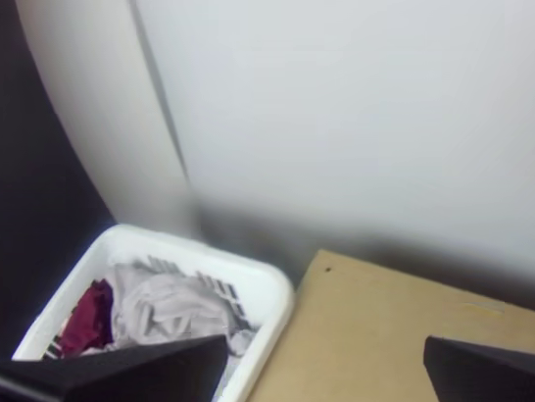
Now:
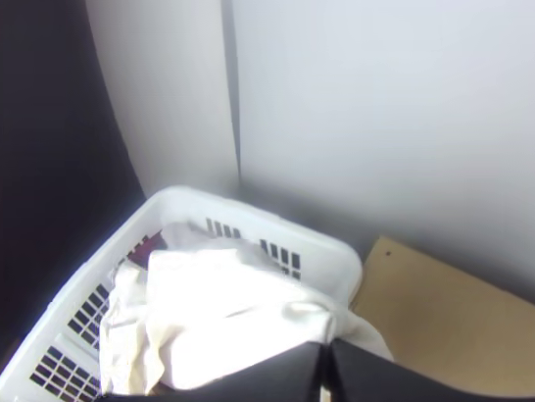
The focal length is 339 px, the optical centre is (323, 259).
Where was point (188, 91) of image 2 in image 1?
[128, 124]
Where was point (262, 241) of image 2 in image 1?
[198, 273]
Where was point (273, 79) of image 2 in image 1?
[194, 95]
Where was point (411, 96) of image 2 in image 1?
[329, 79]
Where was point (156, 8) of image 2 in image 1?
[83, 47]
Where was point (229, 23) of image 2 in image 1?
[143, 46]
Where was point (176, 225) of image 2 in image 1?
[119, 266]
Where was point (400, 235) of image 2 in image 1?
[361, 241]
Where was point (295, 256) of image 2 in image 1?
[229, 286]
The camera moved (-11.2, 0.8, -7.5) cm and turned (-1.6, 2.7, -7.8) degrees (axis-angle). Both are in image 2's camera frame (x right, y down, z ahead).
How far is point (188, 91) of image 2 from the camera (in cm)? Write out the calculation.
Match in image 1: (128, 124)
Lens distortion: too large to triangulate
Depth ≈ 68.5 cm
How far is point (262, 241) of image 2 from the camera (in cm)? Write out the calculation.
Match in image 1: (198, 273)
Lens distortion: too large to triangulate
Depth ≈ 55.9 cm
